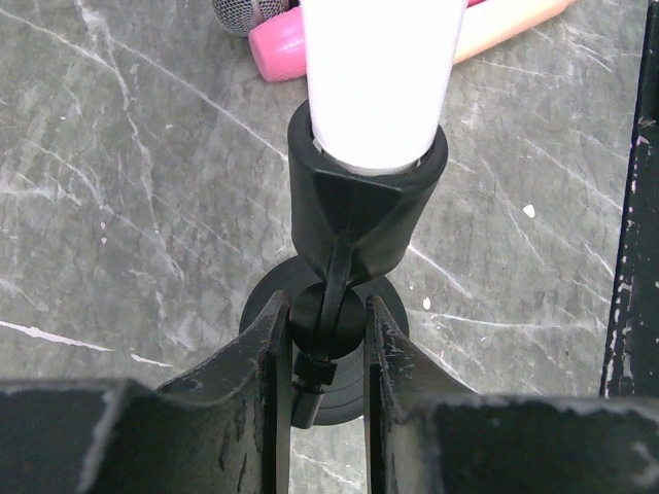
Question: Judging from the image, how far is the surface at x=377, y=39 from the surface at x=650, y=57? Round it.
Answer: They're about 40 cm apart.

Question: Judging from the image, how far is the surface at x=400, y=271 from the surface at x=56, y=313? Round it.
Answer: They're about 23 cm apart.

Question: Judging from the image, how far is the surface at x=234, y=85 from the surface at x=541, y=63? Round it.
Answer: They're about 25 cm apart.

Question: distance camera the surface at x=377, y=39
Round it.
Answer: Roughly 8 cm from the viewpoint.

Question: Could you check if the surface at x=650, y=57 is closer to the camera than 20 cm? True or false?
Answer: False

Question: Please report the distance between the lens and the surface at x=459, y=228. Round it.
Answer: 32 cm from the camera.

